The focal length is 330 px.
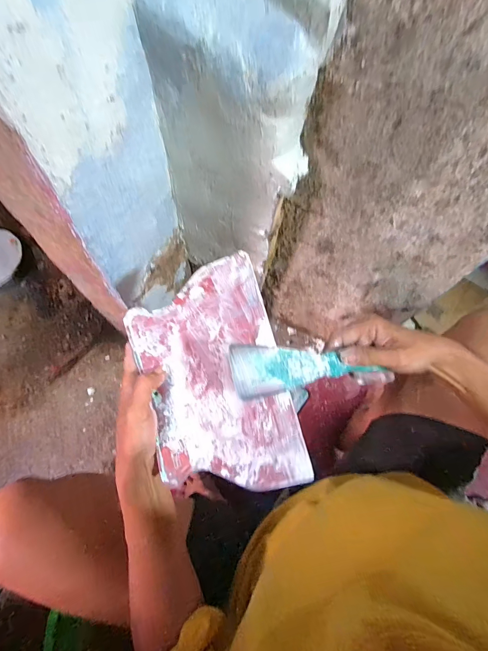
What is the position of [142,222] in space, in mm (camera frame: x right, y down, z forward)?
(-151, -153, 484)

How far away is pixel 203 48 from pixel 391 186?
0.264 meters

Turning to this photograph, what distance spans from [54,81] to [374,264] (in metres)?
0.478

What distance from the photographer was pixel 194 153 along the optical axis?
444 millimetres

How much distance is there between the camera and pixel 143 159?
419mm

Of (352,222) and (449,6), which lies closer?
(449,6)

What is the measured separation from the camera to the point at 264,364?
0.289 meters

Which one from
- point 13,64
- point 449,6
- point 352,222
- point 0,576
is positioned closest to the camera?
point 13,64

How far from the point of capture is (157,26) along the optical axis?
0.317 m

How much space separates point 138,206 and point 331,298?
425mm

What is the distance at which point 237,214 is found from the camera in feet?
1.695

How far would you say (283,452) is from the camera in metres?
0.279

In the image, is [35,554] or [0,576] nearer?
[0,576]

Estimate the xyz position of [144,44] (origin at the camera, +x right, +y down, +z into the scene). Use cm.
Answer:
(-10.3, -29.1, 33.9)

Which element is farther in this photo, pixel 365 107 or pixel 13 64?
pixel 365 107

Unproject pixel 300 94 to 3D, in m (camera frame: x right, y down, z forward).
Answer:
(0.060, -0.246, 0.353)

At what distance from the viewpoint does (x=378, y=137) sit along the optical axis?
14.72 inches

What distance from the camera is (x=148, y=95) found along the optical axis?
382mm

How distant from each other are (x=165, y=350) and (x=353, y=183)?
1.078ft

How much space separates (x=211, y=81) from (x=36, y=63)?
0.548 feet

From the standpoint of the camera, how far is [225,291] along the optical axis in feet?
1.072

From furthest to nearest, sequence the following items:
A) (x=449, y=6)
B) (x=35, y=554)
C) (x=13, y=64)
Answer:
(x=35, y=554), (x=449, y=6), (x=13, y=64)

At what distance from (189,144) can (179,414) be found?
34.8cm
